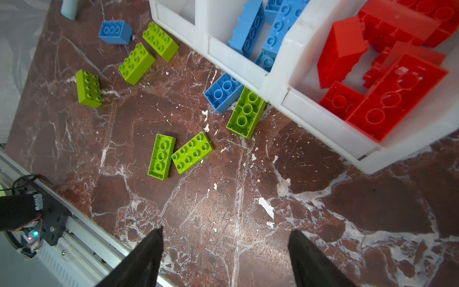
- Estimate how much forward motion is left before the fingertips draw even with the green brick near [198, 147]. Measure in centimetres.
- about 15.0 cm
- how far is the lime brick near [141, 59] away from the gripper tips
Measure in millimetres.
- about 307 mm
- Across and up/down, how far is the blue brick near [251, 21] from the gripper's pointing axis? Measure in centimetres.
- right: 3.8 cm / up: 12.6 cm
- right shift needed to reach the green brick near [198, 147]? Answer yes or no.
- no
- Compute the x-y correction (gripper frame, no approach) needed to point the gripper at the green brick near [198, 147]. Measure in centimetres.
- left: 3.4 cm / down: 2.4 cm
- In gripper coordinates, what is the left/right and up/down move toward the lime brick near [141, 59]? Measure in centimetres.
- left: 14.2 cm / up: 8.5 cm
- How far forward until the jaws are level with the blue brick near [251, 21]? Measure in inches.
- about 7.3 in
